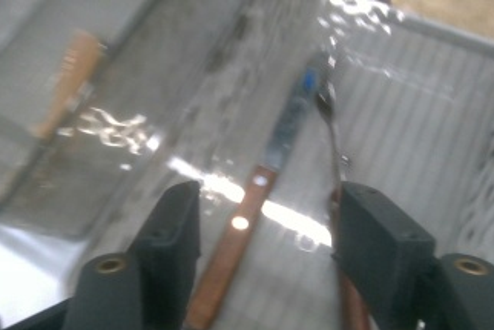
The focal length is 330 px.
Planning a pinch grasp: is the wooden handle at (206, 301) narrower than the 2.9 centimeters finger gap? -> yes
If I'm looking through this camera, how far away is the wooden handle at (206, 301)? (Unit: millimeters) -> 181 millimeters
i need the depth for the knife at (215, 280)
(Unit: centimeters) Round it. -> 18 centimeters
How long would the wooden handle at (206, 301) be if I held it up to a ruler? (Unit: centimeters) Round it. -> 10 centimeters
